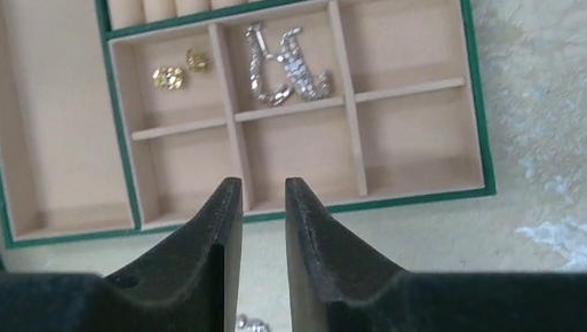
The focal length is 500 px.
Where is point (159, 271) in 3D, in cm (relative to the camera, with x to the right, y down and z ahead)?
(-2.1, 1.7, 7.8)

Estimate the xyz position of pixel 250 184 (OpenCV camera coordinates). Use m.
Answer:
(-0.019, 0.008, 0.216)

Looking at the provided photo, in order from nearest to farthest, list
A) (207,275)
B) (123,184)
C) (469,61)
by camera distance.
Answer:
1. (207,275)
2. (469,61)
3. (123,184)

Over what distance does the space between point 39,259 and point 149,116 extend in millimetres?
98

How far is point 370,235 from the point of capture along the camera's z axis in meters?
0.226

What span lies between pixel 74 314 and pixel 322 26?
192 mm

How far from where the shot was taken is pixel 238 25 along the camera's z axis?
0.211m

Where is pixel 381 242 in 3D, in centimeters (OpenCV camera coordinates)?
(3.9, 3.4, 22.6)

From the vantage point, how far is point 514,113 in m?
0.211

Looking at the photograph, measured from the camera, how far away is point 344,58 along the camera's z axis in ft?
0.642

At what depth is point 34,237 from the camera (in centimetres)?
22.5

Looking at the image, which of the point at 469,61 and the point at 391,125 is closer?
the point at 469,61

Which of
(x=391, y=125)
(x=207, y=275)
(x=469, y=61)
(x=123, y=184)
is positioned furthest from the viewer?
(x=123, y=184)

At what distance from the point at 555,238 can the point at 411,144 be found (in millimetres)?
72

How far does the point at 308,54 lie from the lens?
213 millimetres

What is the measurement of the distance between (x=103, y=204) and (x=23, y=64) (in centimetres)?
7.8

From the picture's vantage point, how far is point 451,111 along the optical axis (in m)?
0.209

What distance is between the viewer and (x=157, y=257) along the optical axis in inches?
3.42

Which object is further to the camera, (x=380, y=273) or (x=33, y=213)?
(x=33, y=213)

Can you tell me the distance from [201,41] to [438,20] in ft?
0.333

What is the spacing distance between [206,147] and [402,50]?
3.75 inches

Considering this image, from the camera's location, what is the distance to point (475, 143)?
194 mm

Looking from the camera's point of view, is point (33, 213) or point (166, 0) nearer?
point (166, 0)
